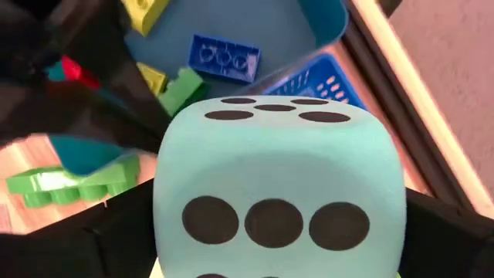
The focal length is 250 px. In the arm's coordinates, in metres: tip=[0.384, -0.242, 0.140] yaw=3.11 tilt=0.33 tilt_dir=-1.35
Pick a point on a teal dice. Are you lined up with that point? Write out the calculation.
Teal dice: at (279, 201)
Spot straight below the gripper: (271, 182)
Offset right in the picture ≈ 0.002 m
Offset up in the picture ≈ 0.002 m
Picture right, in the arm's axes = (cos(yaw), sin(yaw)) = (cos(3.11), sin(3.11)) = (-1.000, 0.032)
Picture up, in the arm's axes = (-sin(yaw), cos(yaw)) = (-0.032, -1.000)
Move = offset right × picture right + offset up × picture up = 0.002 × (-1.000, 0.032) + 0.002 × (-0.032, -1.000) = (-0.002, -0.002) m
Target = tip + move = (0.384, -0.242) + (-0.002, -0.002) = (0.382, -0.244) m
Distance to move = √((-0.002)² + (-0.002)²) = 0.003 m
Lined up (within 0.02 m)? 0.003 < 0.02, so yes
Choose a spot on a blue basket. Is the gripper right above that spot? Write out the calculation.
Blue basket: at (319, 82)
Spot straight below the gripper: (271, 182)
Offset right in the picture ≈ 0.044 m
Offset up in the picture ≈ 0.065 m
Picture right, in the arm's axes = (cos(yaw), sin(yaw)) = (cos(3.11), sin(3.11)) = (-1.000, 0.032)
Picture up, in the arm's axes = (-sin(yaw), cos(yaw)) = (-0.032, -1.000)
Move = offset right × picture right + offset up × picture up = 0.044 × (-1.000, 0.032) + 0.065 × (-0.032, -1.000) = (-0.046, -0.064) m
Target = tip + move = (0.384, -0.242) + (-0.046, -0.064) = (0.338, -0.306) m
Distance to move = √((-0.046)² + (-0.064)²) = 0.079 m
Lined up (within 0.02 m)? 0.079 ≥ 0.02, so no
